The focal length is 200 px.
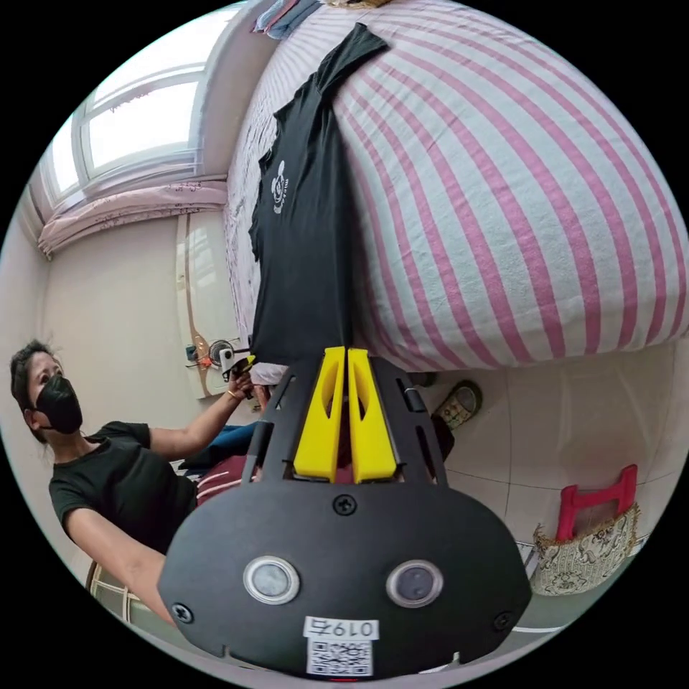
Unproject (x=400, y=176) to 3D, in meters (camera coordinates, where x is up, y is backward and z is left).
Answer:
(0.186, -0.162, -0.057)

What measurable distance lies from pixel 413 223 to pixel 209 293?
2.199 m

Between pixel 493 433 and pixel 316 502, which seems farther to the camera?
pixel 493 433

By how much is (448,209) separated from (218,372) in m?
1.996

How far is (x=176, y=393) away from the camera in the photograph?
4.806ft

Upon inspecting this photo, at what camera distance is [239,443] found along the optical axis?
0.792 m

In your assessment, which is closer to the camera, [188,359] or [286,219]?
[286,219]

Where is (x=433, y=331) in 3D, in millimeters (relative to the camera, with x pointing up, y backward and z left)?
(18, -182, -83)

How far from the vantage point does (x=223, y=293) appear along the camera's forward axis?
5.873 feet

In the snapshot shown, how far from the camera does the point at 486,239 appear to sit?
11.2 cm

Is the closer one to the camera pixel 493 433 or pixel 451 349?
pixel 451 349

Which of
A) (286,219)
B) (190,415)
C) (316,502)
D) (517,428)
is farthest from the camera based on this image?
(190,415)

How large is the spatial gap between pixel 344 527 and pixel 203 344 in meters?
2.078

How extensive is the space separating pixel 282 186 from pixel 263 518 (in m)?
0.611

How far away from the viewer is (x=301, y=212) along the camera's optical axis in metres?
0.320

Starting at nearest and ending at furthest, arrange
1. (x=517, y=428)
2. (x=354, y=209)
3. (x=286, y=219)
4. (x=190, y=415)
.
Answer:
(x=354, y=209), (x=286, y=219), (x=517, y=428), (x=190, y=415)

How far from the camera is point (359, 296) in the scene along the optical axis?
0.842ft

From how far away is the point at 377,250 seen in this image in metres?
0.216

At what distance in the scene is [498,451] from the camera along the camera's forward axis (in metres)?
0.621

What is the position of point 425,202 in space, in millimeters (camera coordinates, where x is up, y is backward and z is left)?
(136, -147, -73)

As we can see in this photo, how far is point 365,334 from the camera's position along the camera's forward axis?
0.894 ft

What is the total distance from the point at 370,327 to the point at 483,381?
0.647 m

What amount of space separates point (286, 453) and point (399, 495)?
0.129 feet
